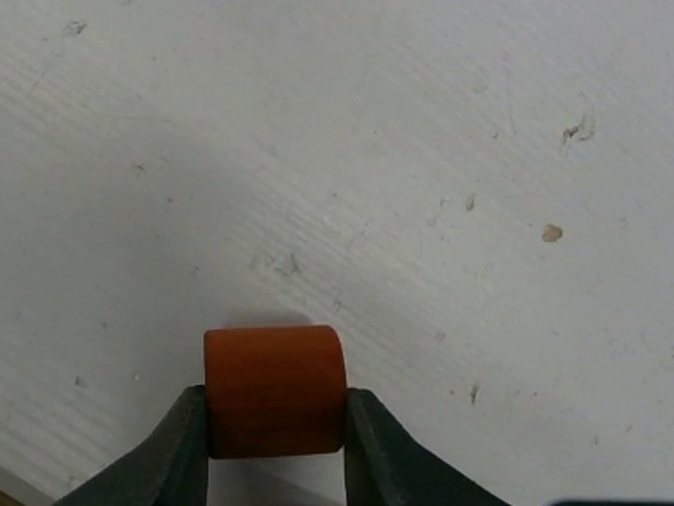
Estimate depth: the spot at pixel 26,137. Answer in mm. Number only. 141
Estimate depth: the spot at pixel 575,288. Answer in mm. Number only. 177
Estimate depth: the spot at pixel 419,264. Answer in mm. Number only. 166
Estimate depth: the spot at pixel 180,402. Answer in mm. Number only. 128
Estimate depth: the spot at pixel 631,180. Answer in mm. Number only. 179
